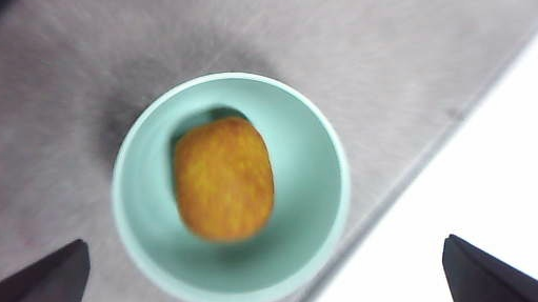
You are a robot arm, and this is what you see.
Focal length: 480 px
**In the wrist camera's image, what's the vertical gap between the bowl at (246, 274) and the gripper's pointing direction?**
9.3 cm down

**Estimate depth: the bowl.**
26.4 cm

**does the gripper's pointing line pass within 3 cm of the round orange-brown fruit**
Nope

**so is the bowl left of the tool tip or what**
Yep

